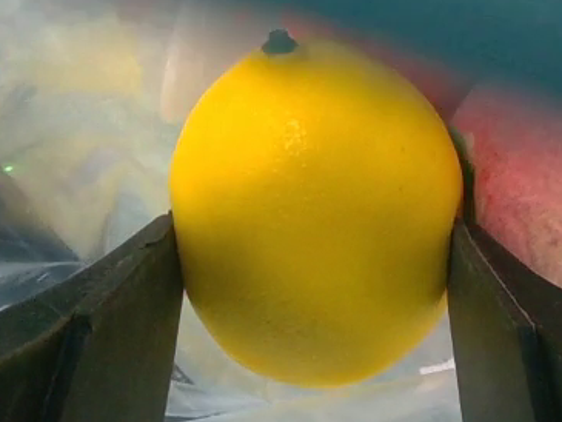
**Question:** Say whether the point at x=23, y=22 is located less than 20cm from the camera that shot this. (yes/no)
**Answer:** No.

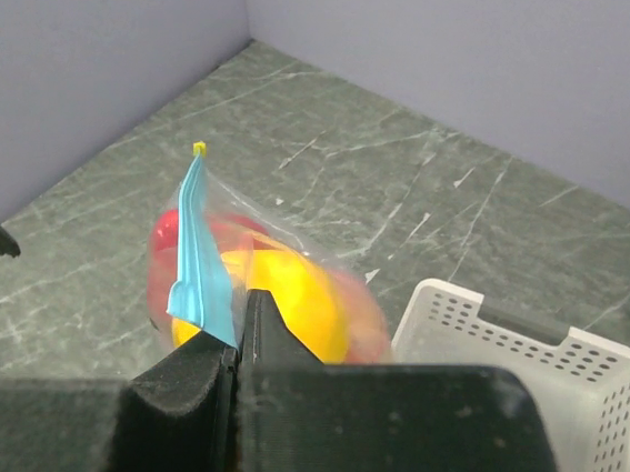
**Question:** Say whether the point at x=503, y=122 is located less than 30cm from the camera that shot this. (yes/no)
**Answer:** No.

